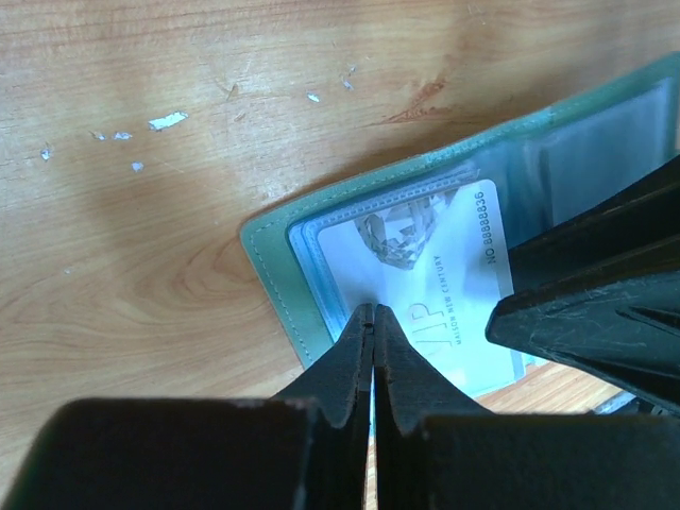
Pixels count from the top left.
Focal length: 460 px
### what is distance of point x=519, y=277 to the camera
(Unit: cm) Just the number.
14.8

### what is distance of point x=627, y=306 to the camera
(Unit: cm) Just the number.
11.2

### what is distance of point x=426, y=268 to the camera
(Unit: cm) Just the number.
14.6

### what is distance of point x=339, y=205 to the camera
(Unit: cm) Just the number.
13.7

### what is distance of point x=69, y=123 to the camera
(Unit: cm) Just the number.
10.7

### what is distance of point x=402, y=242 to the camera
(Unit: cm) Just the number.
14.2

